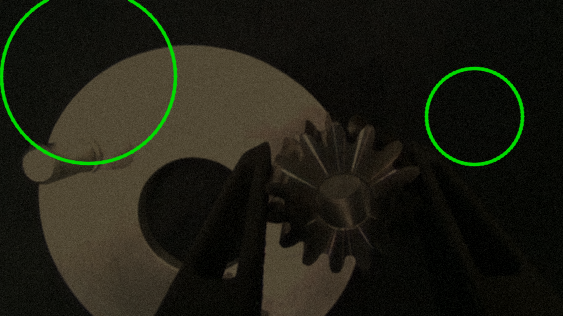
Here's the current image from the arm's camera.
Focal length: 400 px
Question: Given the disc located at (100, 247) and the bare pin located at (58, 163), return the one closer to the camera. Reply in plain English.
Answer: I'd say the bare pin.

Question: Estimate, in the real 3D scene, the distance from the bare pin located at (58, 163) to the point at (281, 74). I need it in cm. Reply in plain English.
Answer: I'd say 8.6 centimetres.

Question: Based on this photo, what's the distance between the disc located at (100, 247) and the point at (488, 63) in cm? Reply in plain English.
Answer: 17.6 centimetres

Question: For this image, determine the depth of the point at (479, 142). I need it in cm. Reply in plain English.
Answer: Maybe 15.6 centimetres.

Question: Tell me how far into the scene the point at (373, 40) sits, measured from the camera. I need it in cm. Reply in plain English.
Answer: 15.7 centimetres.

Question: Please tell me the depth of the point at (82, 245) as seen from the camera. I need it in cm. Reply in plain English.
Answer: Its depth is about 17.2 centimetres.

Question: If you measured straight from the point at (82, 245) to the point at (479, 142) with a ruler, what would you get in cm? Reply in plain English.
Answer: Around 17.0 centimetres.

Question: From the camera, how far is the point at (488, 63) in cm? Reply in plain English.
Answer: Looks like 15.3 centimetres.

